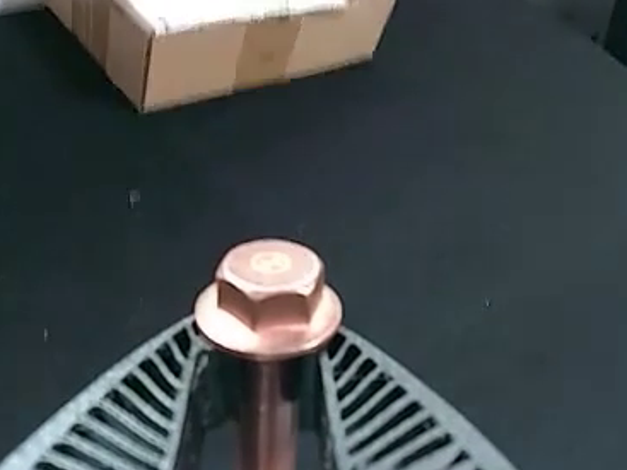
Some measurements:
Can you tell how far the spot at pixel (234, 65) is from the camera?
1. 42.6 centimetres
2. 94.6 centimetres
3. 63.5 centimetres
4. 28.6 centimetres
1
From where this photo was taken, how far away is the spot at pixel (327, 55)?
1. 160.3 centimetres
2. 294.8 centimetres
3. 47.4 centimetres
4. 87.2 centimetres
3
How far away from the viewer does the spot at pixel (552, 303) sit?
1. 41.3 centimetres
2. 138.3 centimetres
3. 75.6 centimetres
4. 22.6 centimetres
1
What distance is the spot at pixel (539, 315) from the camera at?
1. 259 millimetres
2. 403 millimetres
2
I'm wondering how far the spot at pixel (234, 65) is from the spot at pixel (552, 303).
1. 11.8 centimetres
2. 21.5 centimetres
2
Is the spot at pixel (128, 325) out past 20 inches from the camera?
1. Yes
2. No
2
